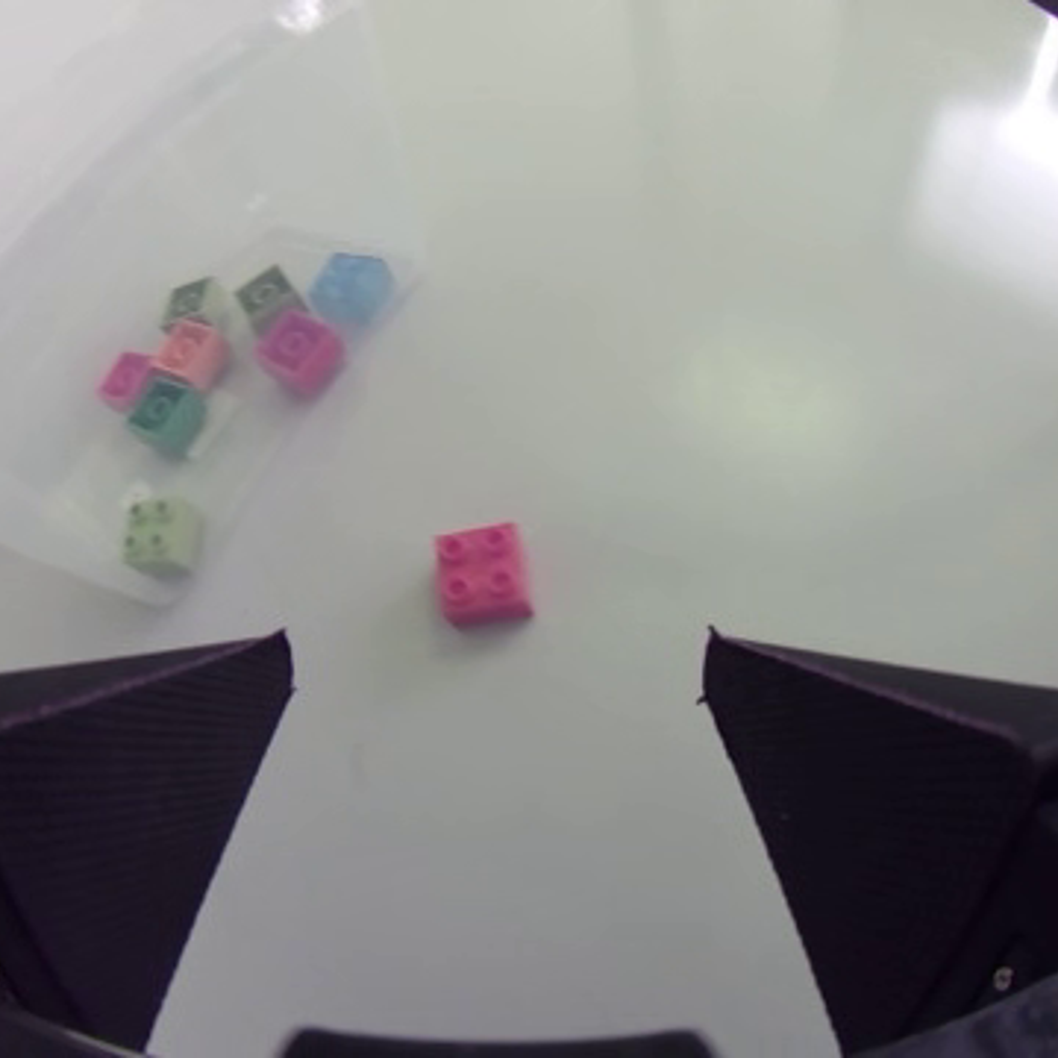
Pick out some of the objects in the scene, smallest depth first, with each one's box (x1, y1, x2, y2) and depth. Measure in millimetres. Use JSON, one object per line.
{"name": "pink toy brick", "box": [97, 353, 150, 411], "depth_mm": 211}
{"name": "light green toy brick", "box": [162, 276, 238, 335], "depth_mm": 229}
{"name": "pink toy brick", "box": [153, 320, 229, 391], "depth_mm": 238}
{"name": "teal toy brick", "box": [126, 373, 206, 458], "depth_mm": 239}
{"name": "pink toy brick", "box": [435, 523, 532, 626], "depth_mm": 240}
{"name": "teal toy brick", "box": [235, 267, 309, 335], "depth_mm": 262}
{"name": "light green toy brick", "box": [123, 497, 203, 579], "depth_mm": 264}
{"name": "pink toy brick", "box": [256, 309, 344, 397], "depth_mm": 298}
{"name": "blue toy brick", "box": [312, 253, 394, 329], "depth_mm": 309}

